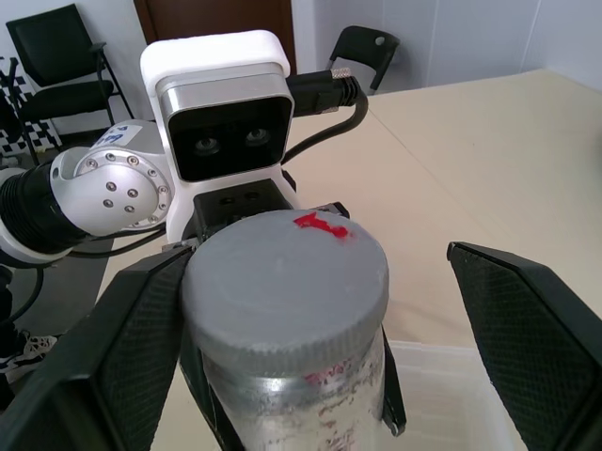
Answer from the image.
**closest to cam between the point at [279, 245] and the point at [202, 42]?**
the point at [279, 245]

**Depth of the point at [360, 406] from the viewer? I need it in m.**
approximately 0.087 m

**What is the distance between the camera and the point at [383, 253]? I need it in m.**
approximately 0.090 m

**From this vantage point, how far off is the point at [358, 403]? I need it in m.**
approximately 0.086 m

